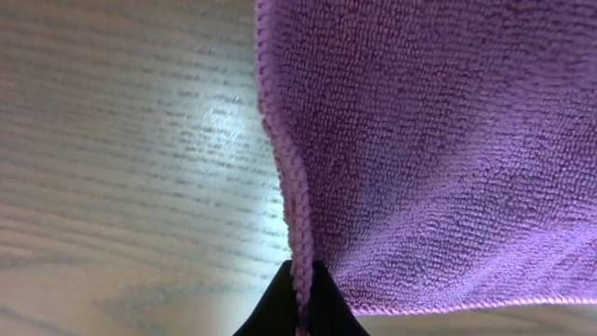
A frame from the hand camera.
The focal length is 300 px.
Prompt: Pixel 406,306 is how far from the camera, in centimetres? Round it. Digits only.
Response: 12

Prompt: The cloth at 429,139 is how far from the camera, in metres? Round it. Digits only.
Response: 0.09

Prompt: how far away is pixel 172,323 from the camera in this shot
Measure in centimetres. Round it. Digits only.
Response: 15

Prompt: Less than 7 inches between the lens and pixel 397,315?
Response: yes

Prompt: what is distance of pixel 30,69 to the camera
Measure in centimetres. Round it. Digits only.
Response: 9

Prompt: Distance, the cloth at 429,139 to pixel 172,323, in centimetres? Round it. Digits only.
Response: 15

